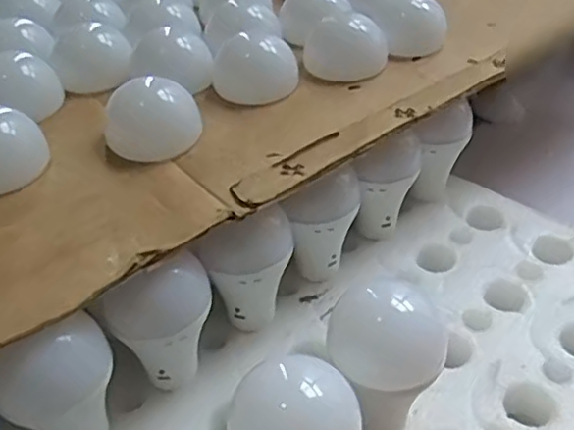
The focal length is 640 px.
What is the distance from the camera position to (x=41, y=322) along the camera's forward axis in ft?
1.08

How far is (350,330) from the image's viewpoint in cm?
34.7

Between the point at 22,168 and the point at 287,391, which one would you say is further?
the point at 22,168

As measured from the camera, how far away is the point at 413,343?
0.34m

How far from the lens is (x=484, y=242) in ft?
1.71

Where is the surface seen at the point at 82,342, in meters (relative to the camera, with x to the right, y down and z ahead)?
(-0.115, 0.071, 0.361)

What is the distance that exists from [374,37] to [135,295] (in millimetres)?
280

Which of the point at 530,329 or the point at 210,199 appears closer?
the point at 210,199

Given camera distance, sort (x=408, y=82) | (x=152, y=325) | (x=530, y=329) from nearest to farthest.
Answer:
1. (x=152, y=325)
2. (x=530, y=329)
3. (x=408, y=82)

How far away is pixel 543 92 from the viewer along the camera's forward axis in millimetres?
815

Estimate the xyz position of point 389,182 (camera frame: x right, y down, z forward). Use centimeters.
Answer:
(7.8, -2.5, 49.1)

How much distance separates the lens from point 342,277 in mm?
500

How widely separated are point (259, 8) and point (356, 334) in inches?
12.59

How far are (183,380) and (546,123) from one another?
1.914 ft

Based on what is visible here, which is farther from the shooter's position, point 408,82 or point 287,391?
point 408,82

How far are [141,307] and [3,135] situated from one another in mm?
147

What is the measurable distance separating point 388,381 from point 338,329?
0.04m

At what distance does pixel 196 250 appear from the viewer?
415 millimetres

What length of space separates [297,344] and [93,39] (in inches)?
11.40

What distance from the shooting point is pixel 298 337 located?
1.499 ft

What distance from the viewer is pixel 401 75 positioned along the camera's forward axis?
20.26 inches

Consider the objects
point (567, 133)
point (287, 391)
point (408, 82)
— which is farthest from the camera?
point (567, 133)

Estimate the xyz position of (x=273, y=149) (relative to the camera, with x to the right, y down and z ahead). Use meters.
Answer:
(-0.009, -0.045, 0.438)
